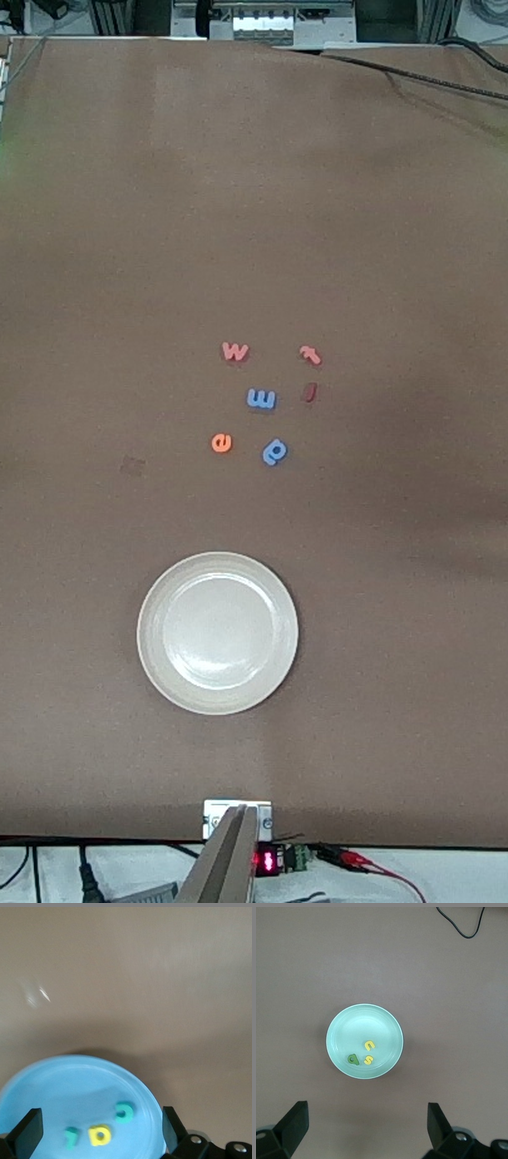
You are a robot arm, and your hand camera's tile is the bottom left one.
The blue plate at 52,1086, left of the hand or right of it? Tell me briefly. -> With respect to the fingers, the blue plate at 52,1086 is located on the left.
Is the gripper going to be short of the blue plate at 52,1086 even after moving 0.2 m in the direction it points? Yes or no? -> no
